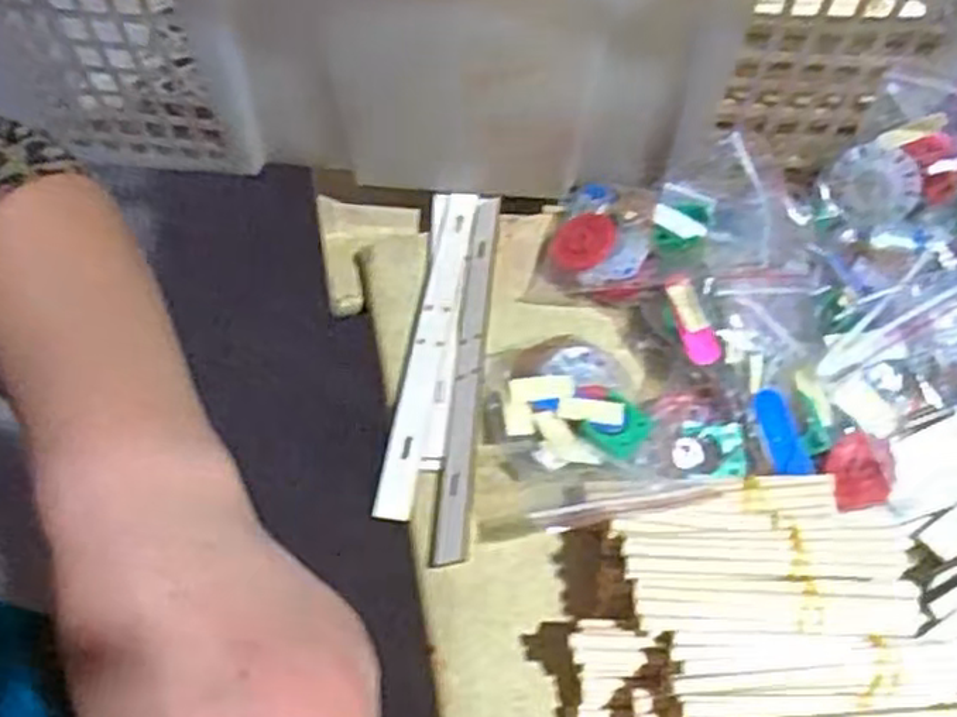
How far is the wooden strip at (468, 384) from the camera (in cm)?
42.6
